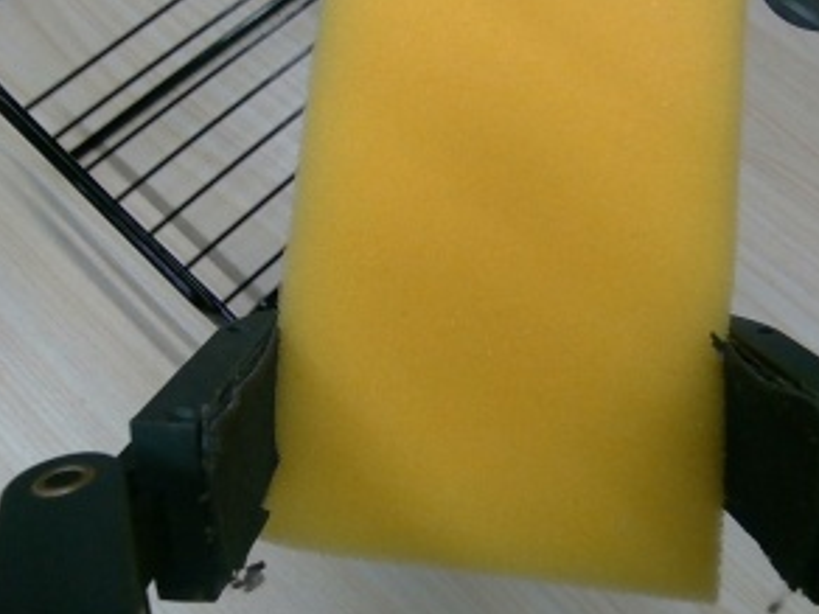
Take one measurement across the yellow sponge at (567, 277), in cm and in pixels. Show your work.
Actual span ≈ 6.6 cm
Edges: (291, 260), (728, 287)
Span in the image = √((728 − 291)² + (287 − 260)²) = 438 px
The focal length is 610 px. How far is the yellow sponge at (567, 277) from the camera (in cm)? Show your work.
Distance from the camera = focal length × actual span / span in the image = 610 × 6.6 / 438 = 9.2 cm
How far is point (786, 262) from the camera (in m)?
0.24
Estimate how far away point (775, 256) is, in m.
0.24
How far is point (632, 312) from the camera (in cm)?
8.9
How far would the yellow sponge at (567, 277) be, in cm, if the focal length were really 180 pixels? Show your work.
Distance from the camera = focal length × actual span / span in the image = 180 × 6.6 / 438 = 2.7 cm
